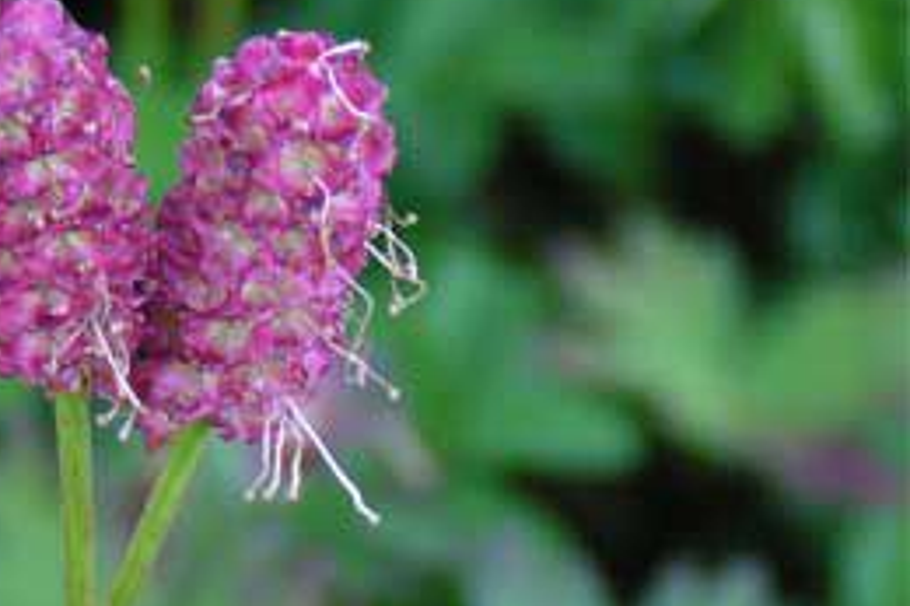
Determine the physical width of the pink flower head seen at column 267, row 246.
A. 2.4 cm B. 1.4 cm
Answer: B
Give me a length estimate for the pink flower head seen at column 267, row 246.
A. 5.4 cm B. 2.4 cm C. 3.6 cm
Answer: B
